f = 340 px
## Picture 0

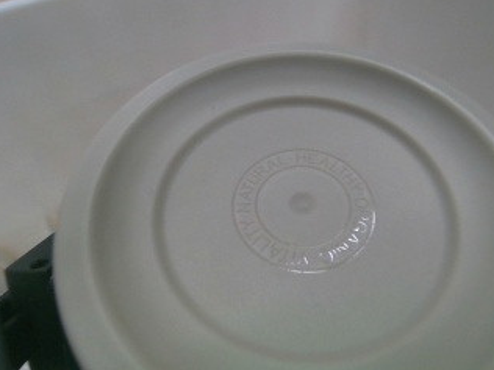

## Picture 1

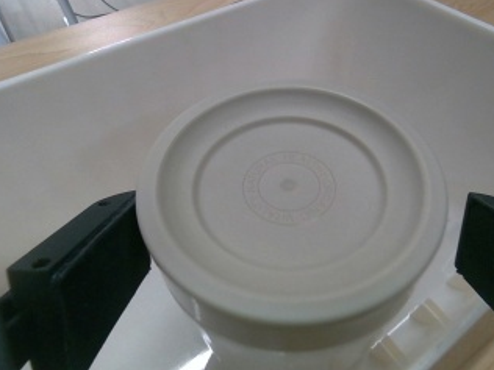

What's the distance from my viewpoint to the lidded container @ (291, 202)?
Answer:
The z-distance from the camera to the lidded container @ (291, 202) is 85 millimeters.
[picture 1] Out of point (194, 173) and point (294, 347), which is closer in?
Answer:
Between point (294, 347) and point (194, 173), the nearer to the camera turns out to be point (294, 347).
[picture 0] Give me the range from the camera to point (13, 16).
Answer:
The estimated depth of point (13, 16) from the camera is 94 millimeters.
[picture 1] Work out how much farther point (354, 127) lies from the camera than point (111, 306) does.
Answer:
Behind point (111, 306), at a greater camera distance, sits point (354, 127), by 22 millimeters.
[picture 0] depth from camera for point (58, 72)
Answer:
The z-distance from the camera to point (58, 72) is 107 millimeters.
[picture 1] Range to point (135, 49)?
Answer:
The camera's distance to point (135, 49) comes out to 134 millimeters.
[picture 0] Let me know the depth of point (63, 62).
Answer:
Relative to the camera, point (63, 62) sits at a depth of 106 millimeters.
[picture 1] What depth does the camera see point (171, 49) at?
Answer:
Relative to the camera, point (171, 49) sits at a depth of 141 millimeters.
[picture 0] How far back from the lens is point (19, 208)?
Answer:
Relative to the camera, point (19, 208) sits at a depth of 130 millimeters.
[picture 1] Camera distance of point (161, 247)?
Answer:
Looking through the camera, point (161, 247) is about 73 millimeters away.
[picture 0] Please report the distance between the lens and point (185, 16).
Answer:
From the lens, point (185, 16) is about 114 millimeters away.
